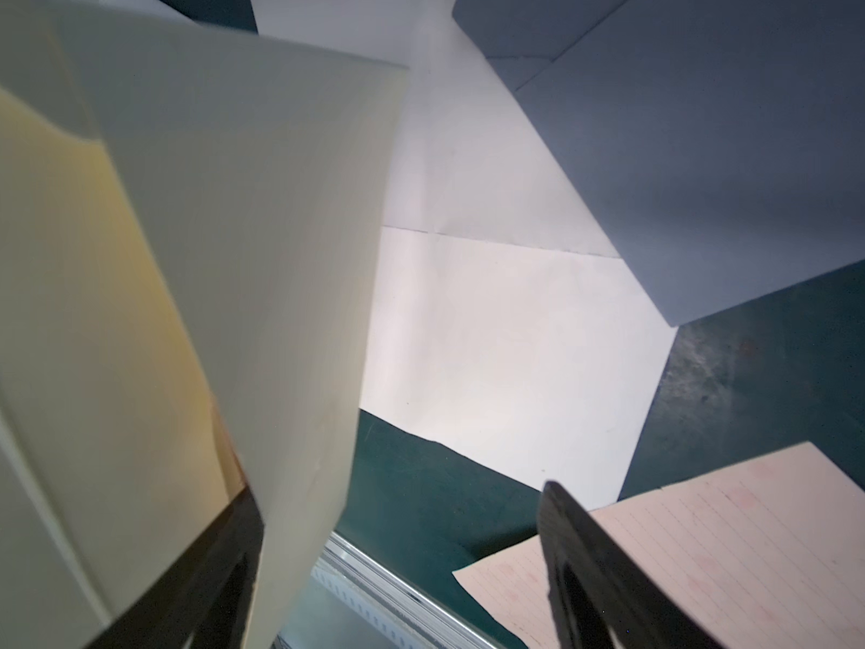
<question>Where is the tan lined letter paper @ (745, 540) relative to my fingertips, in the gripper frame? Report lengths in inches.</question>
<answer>Right 5.6 in / down 2.3 in / forward 1.2 in.</answer>
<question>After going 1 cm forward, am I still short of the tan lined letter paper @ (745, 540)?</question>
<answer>Yes.</answer>
